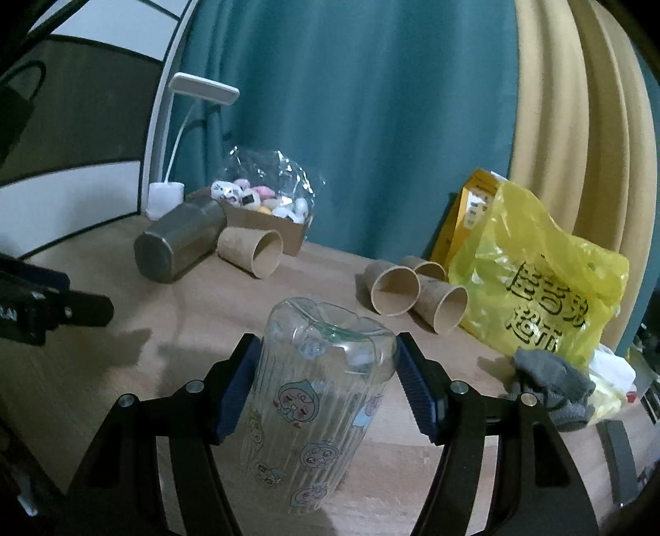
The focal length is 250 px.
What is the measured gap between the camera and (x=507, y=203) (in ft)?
1.046

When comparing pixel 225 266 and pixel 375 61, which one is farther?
pixel 375 61

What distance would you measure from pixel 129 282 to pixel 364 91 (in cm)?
55.7

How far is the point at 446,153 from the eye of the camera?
45.1cm

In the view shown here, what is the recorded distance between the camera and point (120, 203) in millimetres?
409

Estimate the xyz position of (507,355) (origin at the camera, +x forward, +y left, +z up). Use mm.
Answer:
(296, -271, -128)

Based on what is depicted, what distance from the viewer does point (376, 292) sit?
368 millimetres

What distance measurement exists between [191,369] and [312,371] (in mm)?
153

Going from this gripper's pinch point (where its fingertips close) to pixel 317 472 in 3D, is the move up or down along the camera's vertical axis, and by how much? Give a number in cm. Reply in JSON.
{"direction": "down", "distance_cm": 5.3}

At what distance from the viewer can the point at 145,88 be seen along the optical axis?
33.5cm

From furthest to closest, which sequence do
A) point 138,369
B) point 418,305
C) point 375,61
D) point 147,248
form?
point 375,61 > point 418,305 > point 147,248 > point 138,369

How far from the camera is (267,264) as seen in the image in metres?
0.385

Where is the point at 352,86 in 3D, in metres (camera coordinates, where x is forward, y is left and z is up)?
(0.443, -0.056, 0.394)

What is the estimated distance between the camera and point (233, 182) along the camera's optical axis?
1.507 ft

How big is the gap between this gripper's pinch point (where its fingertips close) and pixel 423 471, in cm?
13.7

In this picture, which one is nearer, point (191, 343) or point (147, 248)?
point (191, 343)

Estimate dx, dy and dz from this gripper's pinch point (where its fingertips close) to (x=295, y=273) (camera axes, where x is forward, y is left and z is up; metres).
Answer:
(0.282, 0.052, 0.032)

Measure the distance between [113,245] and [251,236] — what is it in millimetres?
261

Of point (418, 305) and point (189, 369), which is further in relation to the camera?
point (418, 305)

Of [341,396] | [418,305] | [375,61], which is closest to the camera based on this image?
[341,396]

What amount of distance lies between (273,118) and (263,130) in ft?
0.114

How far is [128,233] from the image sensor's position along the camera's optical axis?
0.377 metres

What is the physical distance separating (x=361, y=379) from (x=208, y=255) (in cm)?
37.1

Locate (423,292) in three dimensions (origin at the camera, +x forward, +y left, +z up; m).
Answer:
(0.343, -0.137, -0.031)

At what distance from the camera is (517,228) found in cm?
30.6

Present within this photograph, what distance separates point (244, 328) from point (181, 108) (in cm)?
57.9

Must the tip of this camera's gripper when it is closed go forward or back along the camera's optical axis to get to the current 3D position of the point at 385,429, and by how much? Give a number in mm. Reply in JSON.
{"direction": "forward", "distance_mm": 46}
